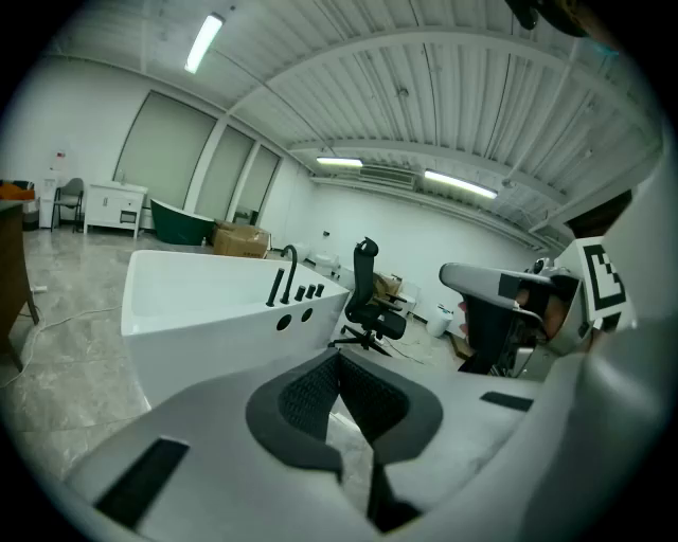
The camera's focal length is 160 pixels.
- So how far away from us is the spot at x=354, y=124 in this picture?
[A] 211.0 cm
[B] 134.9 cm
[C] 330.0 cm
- A
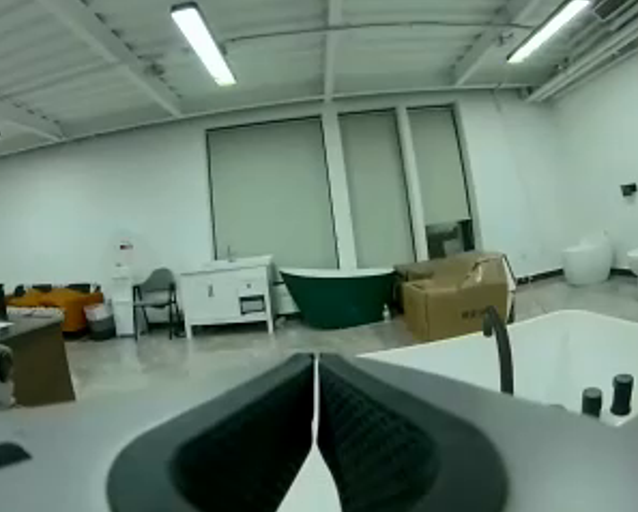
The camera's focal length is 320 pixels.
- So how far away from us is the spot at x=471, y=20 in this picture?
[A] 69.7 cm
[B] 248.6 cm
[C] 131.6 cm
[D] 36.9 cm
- B
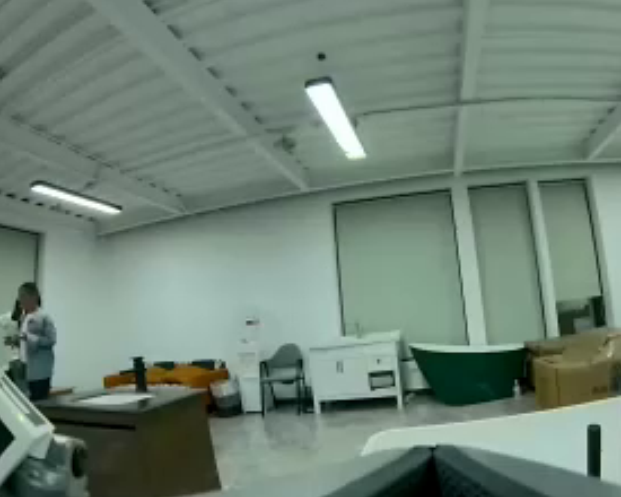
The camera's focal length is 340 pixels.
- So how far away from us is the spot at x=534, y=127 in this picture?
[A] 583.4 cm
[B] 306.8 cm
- B
